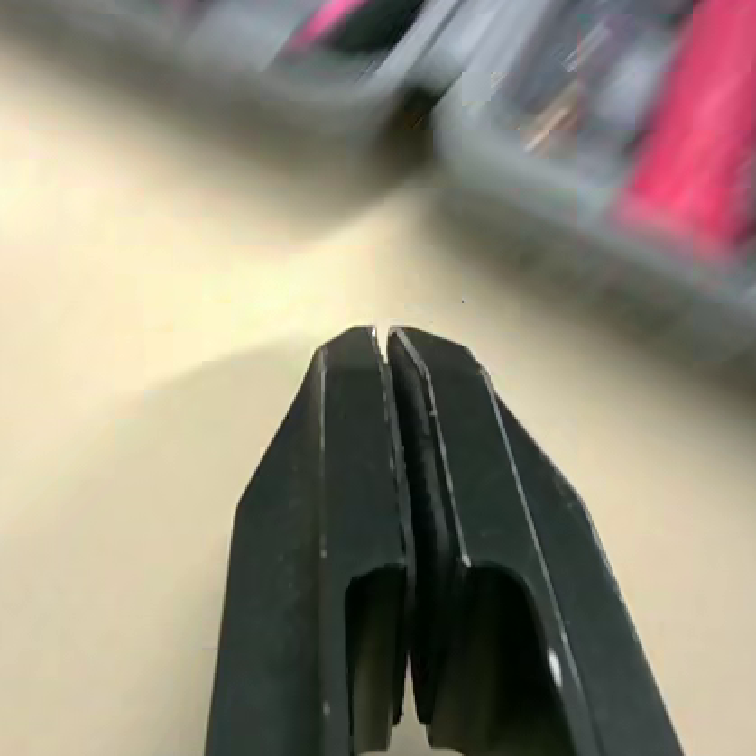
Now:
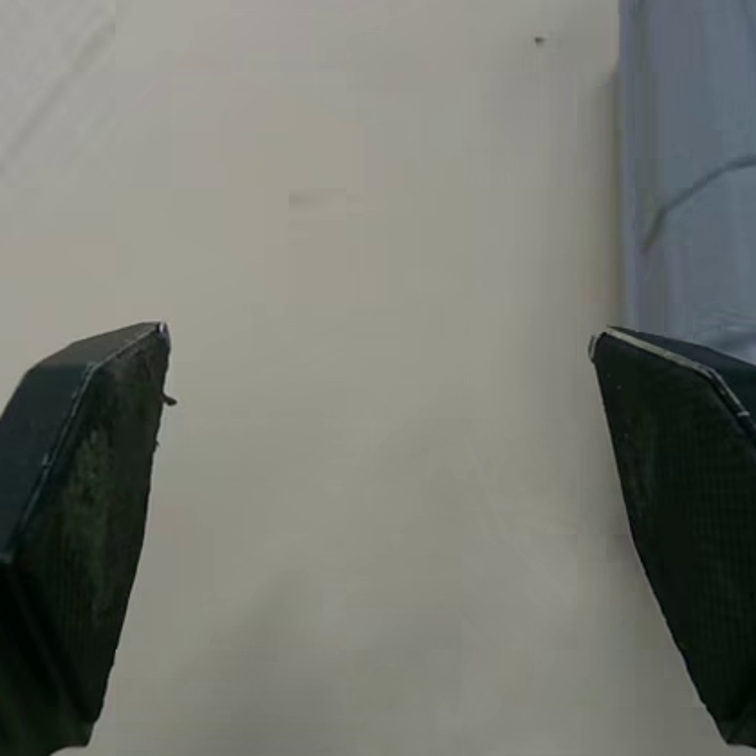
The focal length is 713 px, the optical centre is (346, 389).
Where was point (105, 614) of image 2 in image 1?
on the gripper
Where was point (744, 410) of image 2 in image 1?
on the gripper
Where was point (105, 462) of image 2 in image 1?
on the gripper
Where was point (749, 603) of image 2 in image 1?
on the gripper
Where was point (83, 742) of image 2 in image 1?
on the gripper
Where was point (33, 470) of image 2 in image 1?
on the gripper
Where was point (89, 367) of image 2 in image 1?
on the gripper
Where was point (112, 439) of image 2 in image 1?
on the gripper
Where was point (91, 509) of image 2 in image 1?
on the gripper
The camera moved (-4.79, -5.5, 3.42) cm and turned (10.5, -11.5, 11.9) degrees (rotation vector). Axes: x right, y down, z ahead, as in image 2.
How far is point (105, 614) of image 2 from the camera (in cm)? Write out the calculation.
Match in image 1: it moves with the camera, so can't triangulate
Depth by eye ~ 7.2 cm
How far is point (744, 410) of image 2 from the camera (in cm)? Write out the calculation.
Match in image 1: it moves with the camera, so can't triangulate
Depth by eye ~ 6.6 cm
